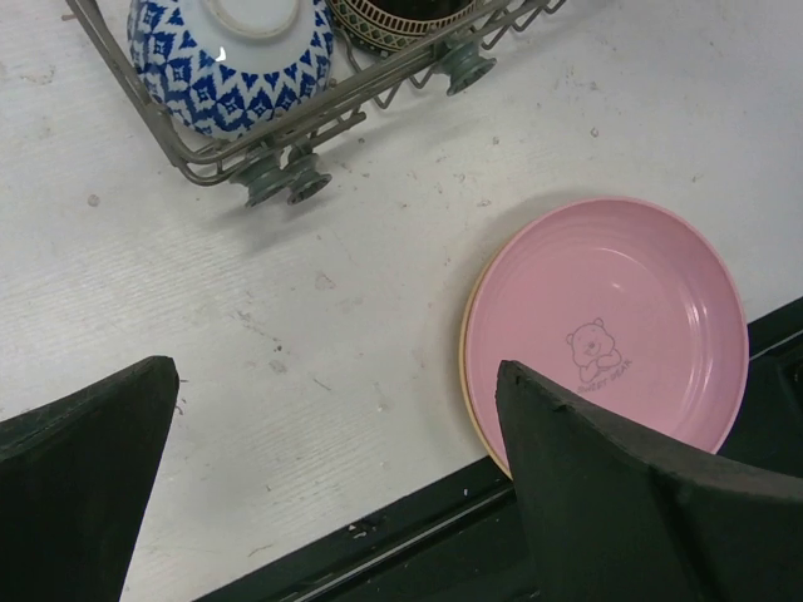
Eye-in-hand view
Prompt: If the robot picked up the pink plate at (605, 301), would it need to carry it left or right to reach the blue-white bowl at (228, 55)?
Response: Left

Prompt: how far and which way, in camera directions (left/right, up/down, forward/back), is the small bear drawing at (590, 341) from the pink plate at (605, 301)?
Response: Left: 0.011 m, then down: 0.027 m, then back: 0.002 m

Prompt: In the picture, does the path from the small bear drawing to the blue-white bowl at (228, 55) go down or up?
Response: Up

